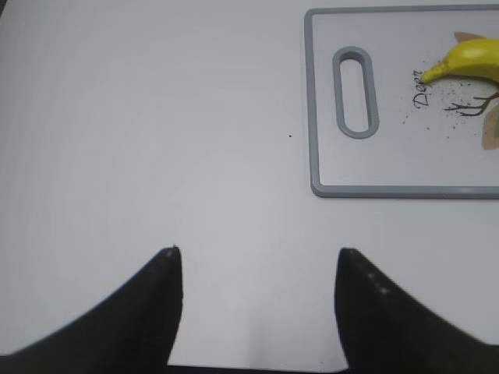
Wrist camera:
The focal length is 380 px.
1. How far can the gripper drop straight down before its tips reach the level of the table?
0.208 m
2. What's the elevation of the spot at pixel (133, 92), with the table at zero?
0.000 m
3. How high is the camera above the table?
0.331 m
